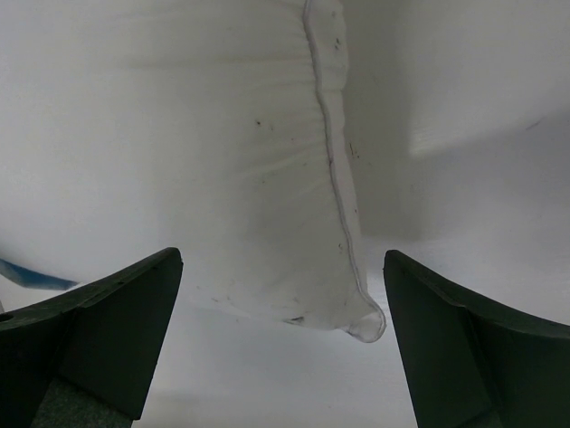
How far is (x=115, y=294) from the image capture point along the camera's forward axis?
0.097 m

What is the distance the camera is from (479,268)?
0.253m

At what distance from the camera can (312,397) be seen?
0.368 metres

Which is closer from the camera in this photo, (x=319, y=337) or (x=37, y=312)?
(x=37, y=312)

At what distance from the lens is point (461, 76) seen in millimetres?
230

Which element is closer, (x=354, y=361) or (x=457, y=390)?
(x=457, y=390)

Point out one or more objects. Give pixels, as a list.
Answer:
- small blue tag (24,275)
- pillow (269,177)

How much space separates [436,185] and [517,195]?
0.170 feet

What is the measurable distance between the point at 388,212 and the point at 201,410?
15.02 inches

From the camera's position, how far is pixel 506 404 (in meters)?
0.064

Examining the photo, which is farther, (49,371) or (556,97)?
(556,97)

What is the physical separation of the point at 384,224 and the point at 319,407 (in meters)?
0.214

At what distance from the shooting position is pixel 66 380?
78 millimetres

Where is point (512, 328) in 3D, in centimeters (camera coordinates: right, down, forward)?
(4.5, 2.2, 6.8)

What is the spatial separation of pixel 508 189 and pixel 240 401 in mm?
374

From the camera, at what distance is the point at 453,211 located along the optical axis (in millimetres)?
253

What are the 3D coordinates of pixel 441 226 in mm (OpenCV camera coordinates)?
(116, 9, 260)

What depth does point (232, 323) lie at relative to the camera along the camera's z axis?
1.325 feet
